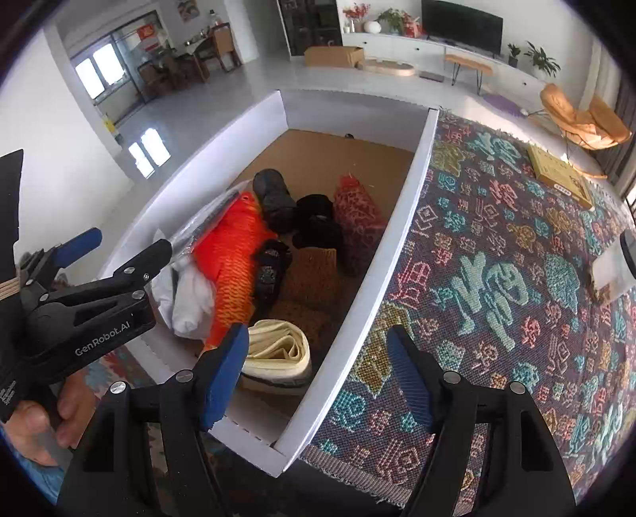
viewer distance to the surface at (307,53) = 206.4 cm
closer one (the surface at (218,434), the patterned rug at (496,278)) = The surface at (218,434)
the surface at (148,98) vs the surface at (320,166) nearer = The surface at (320,166)
3D distance between the surface at (307,53) and the patterned rug at (496,278) = 305.9 cm
the surface at (454,252) z-depth = 27.7 cm
the surface at (412,453) distance to camera = 17.6 cm
3D dist the surface at (404,412) to the surface at (320,166) = 36.8 cm
